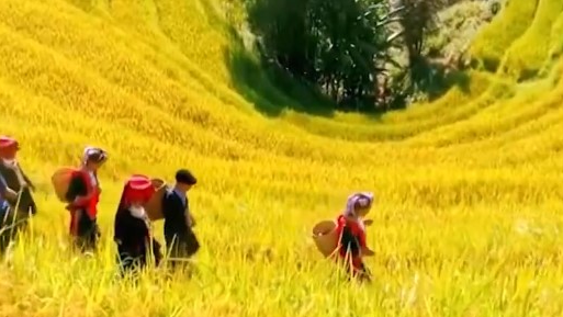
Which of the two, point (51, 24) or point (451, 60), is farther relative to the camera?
point (451, 60)

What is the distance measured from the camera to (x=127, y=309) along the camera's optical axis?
3863mm

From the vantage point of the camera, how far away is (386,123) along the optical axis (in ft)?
103

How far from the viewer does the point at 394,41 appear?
41133 mm

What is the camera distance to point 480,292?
432cm

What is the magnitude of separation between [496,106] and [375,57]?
23.5 feet

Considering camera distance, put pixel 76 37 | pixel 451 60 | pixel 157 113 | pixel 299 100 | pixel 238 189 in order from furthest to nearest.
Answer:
pixel 451 60, pixel 299 100, pixel 76 37, pixel 157 113, pixel 238 189

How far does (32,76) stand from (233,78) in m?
10.1

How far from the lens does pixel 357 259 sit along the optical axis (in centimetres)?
680

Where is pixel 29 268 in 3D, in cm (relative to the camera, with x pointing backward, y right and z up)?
(-427, -118, -51)

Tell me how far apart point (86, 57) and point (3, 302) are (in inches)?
928

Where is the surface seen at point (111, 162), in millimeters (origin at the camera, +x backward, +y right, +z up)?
(-16623, -3119, -75)

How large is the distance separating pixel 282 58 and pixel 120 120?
1515 cm

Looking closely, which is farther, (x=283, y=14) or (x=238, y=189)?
(x=283, y=14)

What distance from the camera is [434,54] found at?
1726 inches

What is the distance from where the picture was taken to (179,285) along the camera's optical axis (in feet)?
14.2

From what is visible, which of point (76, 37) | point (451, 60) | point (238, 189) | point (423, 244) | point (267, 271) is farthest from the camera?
point (451, 60)

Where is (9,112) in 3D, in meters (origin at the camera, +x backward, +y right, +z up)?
(-20.15, -6.05, 1.03)

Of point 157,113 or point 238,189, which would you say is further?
point 157,113

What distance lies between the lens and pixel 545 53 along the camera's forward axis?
3581 cm

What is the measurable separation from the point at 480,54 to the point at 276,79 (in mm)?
9623

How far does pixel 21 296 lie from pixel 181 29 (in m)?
32.4

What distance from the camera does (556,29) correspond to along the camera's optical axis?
119ft
